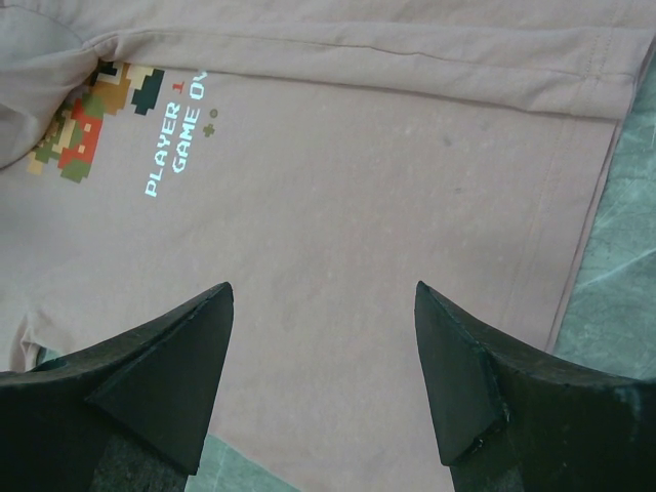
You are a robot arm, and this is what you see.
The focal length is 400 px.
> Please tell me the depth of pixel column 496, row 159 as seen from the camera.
24.4 centimeters
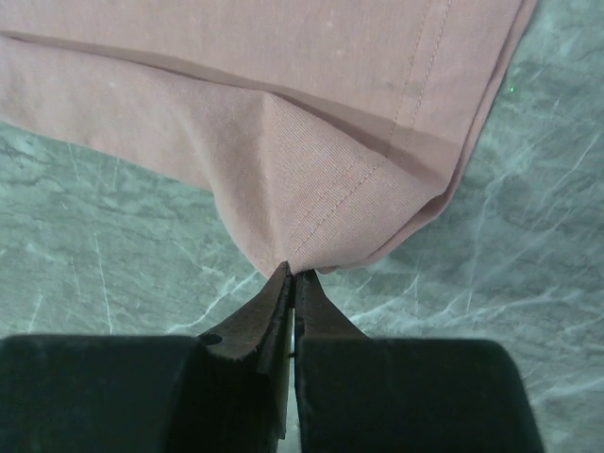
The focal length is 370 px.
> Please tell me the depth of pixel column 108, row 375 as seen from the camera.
3.2 centimeters
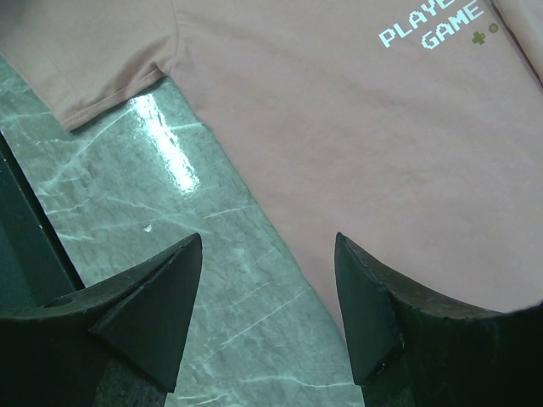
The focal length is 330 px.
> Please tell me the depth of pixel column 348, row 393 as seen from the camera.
26.9 centimeters
